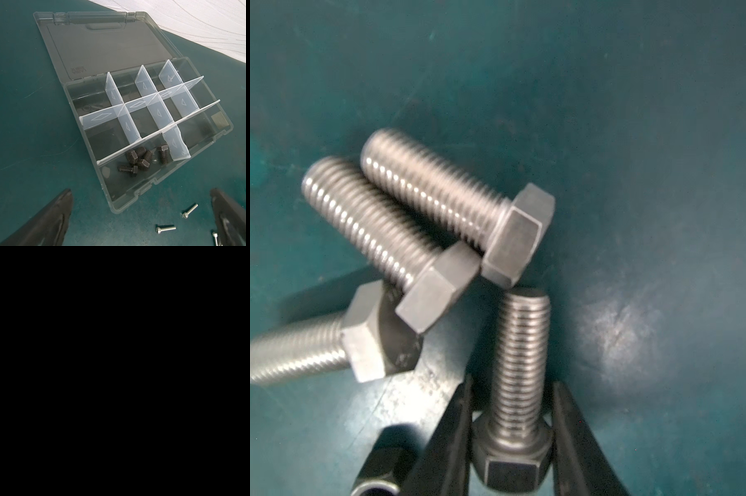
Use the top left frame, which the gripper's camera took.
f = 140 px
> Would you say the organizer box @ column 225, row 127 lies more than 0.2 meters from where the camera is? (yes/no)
Yes.
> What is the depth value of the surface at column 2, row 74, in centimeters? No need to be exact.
27 centimeters.
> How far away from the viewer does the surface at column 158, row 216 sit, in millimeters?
234 millimeters.
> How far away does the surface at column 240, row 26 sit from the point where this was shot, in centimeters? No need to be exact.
40 centimeters.
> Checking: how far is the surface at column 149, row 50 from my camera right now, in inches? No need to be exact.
15 inches.
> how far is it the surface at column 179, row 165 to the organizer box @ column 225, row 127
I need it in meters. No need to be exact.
0.16 meters.
